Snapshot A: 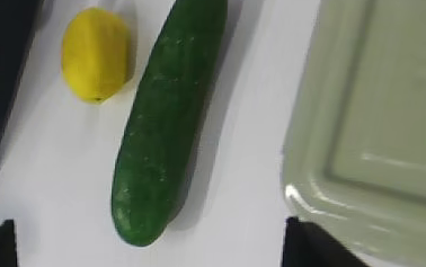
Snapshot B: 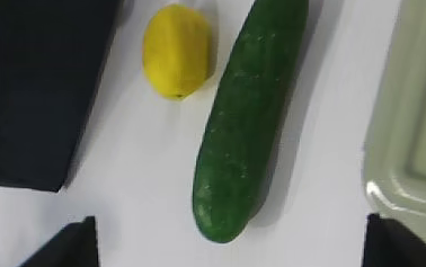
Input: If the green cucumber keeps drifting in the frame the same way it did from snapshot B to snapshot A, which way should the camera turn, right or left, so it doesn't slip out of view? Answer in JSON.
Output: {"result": "left"}
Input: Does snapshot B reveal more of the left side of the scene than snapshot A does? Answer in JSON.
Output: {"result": "yes"}
